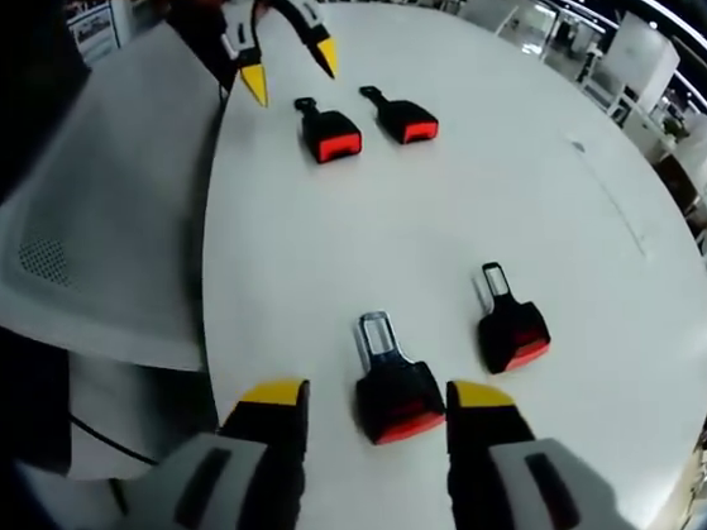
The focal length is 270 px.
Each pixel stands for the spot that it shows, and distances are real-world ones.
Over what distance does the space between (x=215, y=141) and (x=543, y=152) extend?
0.491m

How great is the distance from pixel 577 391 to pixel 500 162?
10.86 inches

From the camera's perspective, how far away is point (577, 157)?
322 mm

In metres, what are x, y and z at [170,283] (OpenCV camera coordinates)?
(-0.162, 0.017, 0.196)

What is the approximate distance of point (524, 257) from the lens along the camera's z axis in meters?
0.219

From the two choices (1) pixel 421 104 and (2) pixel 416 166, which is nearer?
(2) pixel 416 166

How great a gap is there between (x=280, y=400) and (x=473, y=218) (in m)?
0.228

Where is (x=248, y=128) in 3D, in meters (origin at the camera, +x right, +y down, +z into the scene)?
(-0.138, -0.176, 0.296)

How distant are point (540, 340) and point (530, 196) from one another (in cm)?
18.6

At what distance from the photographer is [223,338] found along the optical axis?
179mm

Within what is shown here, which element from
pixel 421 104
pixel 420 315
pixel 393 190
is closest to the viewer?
pixel 420 315

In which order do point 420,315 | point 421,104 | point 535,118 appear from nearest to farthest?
point 420,315 < point 421,104 < point 535,118

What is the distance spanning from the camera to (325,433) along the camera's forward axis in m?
0.152

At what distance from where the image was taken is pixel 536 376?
168 millimetres

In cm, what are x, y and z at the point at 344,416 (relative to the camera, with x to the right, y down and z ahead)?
(-0.7, 10.1, 15.8)

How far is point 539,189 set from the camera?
26.7 centimetres

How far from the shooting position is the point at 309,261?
21.0 centimetres

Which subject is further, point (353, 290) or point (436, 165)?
point (436, 165)

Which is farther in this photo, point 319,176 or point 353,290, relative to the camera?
point 319,176

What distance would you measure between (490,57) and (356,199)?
29.89 inches

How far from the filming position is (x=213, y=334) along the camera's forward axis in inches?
7.08

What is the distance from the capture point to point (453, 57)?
48.5 centimetres

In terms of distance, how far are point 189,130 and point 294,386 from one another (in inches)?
13.30
